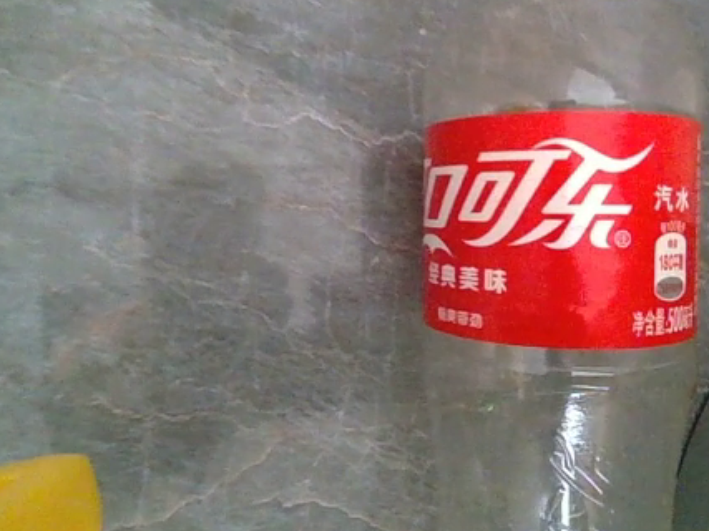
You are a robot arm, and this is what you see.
1. For moving the red label to the red-labelled bottle, state the direction in the image: up or down.
up
2. Is the gripper to the left or right of the red label in the image?
left
3. Which way — right or left — should the gripper move to back off from the red-labelled bottle?
left
